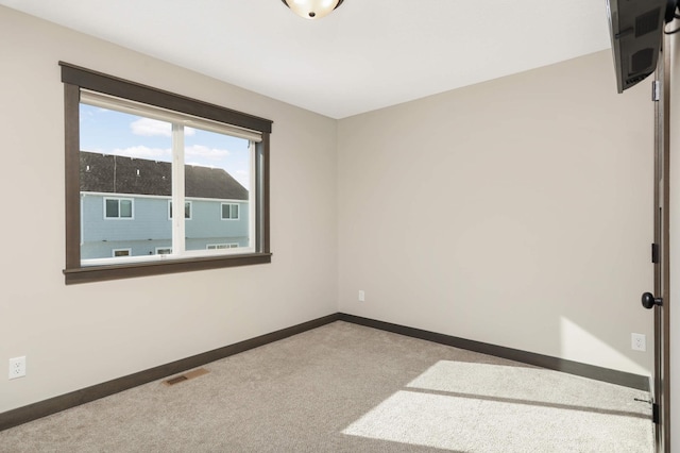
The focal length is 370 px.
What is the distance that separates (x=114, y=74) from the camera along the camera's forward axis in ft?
8.82

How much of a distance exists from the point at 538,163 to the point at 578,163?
29 cm

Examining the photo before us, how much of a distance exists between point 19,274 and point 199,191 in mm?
1411

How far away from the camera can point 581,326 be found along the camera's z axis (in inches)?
115

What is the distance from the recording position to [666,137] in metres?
1.36

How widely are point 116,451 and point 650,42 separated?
116 inches

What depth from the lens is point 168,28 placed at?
8.16 ft

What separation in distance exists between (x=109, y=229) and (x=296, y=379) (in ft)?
5.94

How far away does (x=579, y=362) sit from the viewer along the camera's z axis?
2.94 metres

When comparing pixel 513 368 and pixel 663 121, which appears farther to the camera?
pixel 513 368

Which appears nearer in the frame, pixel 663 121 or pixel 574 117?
pixel 663 121

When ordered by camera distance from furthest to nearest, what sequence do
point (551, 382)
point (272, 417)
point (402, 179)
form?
point (402, 179) → point (551, 382) → point (272, 417)

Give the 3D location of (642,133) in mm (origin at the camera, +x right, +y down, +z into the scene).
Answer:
(2171, -668, 2666)

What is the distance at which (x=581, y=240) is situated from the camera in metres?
2.93

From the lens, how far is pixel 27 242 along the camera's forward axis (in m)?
2.32

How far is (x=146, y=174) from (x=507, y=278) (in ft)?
10.5

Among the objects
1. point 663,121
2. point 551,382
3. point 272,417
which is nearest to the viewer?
point 663,121

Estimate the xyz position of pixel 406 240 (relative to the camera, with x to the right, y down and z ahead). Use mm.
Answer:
(718, 155, 4012)

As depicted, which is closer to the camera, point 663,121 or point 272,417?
point 663,121

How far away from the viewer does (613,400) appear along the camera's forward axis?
2.53 meters

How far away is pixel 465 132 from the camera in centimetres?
354

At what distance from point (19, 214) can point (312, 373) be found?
228 centimetres

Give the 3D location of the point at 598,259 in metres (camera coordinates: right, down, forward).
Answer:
(1.99, 0.26, 2.86)
